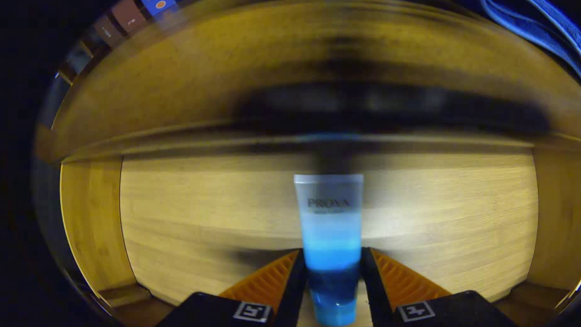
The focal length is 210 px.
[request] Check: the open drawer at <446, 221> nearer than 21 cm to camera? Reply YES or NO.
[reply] YES
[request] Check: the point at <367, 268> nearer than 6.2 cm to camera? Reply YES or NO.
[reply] NO
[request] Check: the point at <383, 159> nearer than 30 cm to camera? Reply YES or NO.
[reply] YES
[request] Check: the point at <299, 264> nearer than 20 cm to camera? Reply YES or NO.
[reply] YES
